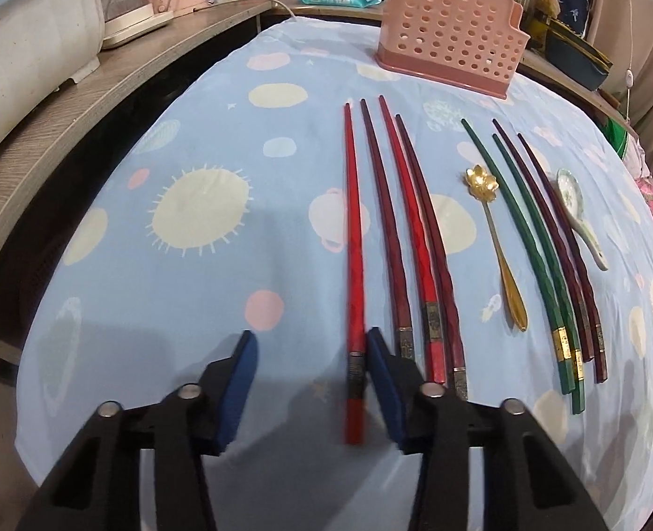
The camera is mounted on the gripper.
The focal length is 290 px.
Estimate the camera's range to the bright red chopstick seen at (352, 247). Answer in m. Depth: 0.15 meters.
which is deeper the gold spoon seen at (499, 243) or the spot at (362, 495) Looks like the gold spoon seen at (499, 243).
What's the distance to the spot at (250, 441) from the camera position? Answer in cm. It's about 10 centimeters away.
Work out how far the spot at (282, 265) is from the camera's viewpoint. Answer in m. It's 0.14 meters away.
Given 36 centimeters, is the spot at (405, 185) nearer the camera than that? Yes
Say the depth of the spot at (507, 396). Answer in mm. It's about 113 millimeters away.
